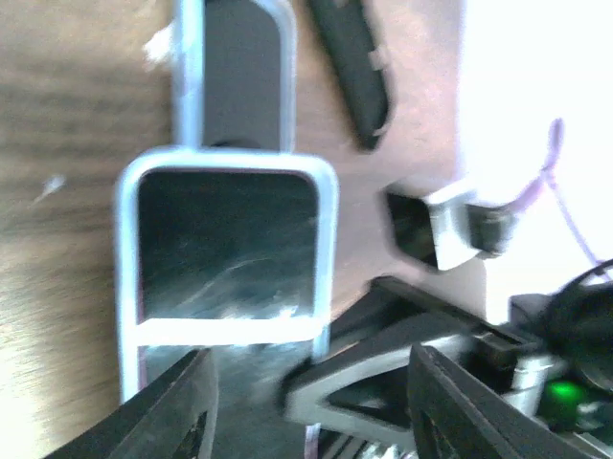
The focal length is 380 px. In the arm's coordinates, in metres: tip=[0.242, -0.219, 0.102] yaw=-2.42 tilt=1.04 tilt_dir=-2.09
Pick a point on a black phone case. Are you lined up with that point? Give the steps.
Black phone case: pixel (341, 21)
Spot straight below the gripper: (165, 323)
Error right in the image ≈ 0.198 m
Error up in the image ≈ 0.165 m
Image right, in the arm's axes = (cos(yaw), sin(yaw)) = (cos(-2.42), sin(-2.42)) = (-0.751, -0.661)
Image up, in the arm's axes = (-sin(yaw), cos(yaw)) = (0.661, -0.751)
Move = error right × image right + error up × image up = 0.198 × (-0.751, -0.661) + 0.165 × (0.661, -0.751) = (-0.040, -0.255) m
Goal = tip + move = (0.242, -0.219) + (-0.040, -0.255) = (0.202, -0.474) m
Distance to move = √((-0.040)² + (-0.255)²) = 0.258 m
Lined up (within 0.02 m)? 0.258 ≥ 0.02, so no
